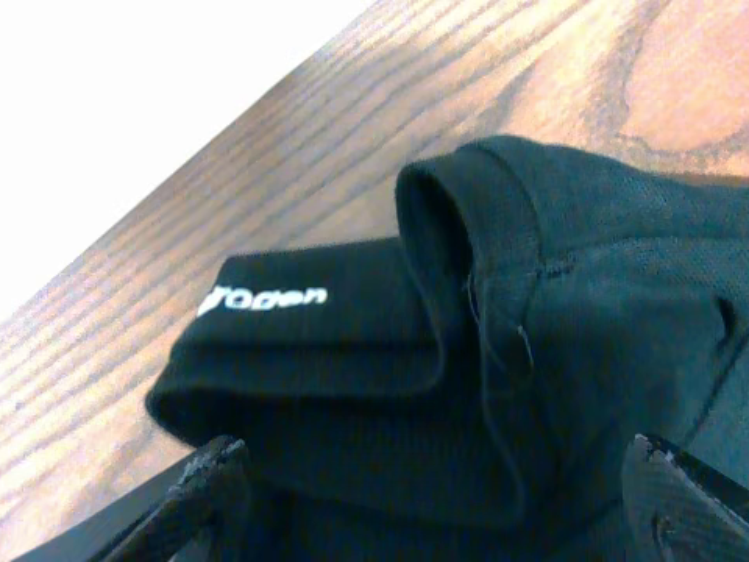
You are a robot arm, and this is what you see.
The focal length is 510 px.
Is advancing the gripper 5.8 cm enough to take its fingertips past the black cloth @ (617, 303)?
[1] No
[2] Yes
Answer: 2
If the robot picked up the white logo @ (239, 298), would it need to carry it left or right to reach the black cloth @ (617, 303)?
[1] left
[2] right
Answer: 2
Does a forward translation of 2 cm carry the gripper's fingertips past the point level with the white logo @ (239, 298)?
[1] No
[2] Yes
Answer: 1
